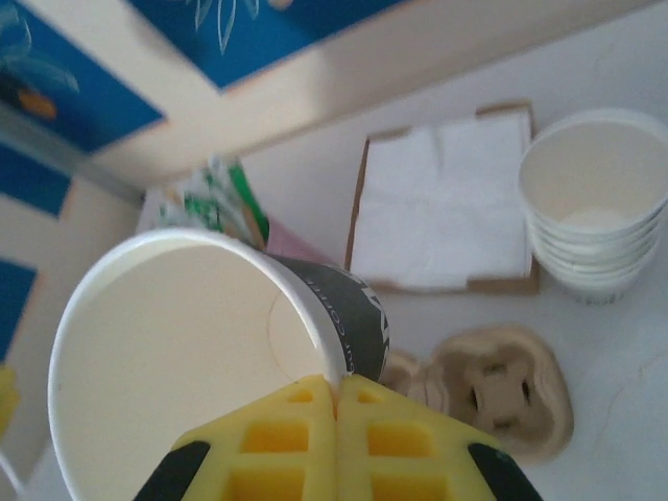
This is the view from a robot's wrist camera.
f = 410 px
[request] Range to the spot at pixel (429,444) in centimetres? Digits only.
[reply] 6.7
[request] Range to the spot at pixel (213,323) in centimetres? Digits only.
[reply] 15.5
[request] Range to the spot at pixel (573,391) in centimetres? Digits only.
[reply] 37.4
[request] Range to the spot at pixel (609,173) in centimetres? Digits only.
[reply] 25.6
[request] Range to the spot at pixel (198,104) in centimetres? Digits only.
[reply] 69.9
